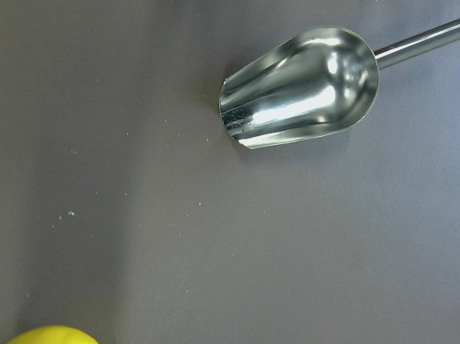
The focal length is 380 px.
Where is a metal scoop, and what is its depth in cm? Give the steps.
Pixel: (311, 88)
Edge pixels: (324, 27), (367, 112)
Apparent size = √((367 − 324)² + (112 − 27)²) = 95 px
True size ≈ 8.8 cm
Depth = focal length × true size ÷ apparent size = 380 × 8.8 ÷ 95 = 35.2 cm
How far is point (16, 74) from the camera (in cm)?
34.4
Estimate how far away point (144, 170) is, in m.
0.362
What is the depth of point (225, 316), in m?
0.377
